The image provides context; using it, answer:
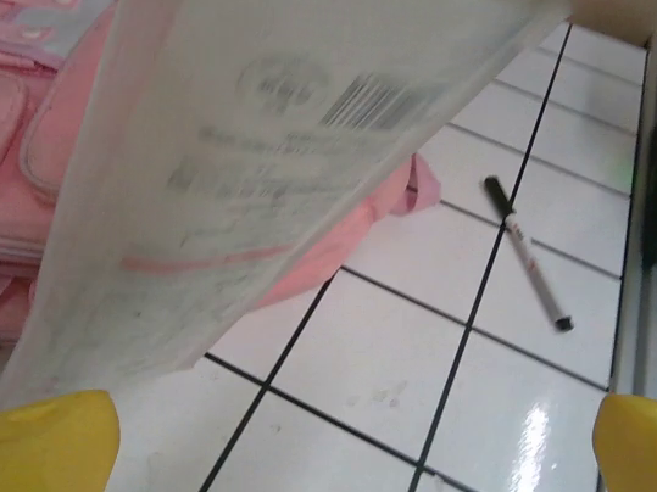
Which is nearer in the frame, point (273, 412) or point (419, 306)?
point (273, 412)

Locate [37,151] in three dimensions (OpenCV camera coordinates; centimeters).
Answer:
(-17.9, -5.8, 30.1)

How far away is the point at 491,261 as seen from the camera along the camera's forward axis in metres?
0.362

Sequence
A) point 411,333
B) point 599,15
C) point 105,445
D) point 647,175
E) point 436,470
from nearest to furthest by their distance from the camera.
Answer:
point 105,445 < point 436,470 < point 411,333 < point 647,175 < point 599,15

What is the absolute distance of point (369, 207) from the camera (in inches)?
13.07

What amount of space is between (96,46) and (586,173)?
0.420 meters

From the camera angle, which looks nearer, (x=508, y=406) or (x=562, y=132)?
(x=508, y=406)

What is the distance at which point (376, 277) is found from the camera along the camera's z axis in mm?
343

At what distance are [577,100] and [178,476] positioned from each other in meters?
0.508

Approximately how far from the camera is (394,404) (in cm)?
29.0

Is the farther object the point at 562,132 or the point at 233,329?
the point at 562,132

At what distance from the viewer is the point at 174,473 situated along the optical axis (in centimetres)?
25.6

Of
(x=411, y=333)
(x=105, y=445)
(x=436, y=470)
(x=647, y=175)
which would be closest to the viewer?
(x=105, y=445)

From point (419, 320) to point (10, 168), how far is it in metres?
0.274

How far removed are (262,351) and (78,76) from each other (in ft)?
0.727

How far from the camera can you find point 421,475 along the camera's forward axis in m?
0.267

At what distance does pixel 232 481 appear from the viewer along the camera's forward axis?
0.256 meters

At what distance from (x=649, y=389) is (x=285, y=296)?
25.0cm

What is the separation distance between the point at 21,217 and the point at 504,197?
1.119ft

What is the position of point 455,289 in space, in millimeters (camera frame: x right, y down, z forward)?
(91, 31, 343)

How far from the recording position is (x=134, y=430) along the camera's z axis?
267 millimetres

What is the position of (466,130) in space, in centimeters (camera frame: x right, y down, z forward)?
(13.1, -10.9, 45.2)

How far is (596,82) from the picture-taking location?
1.735 feet
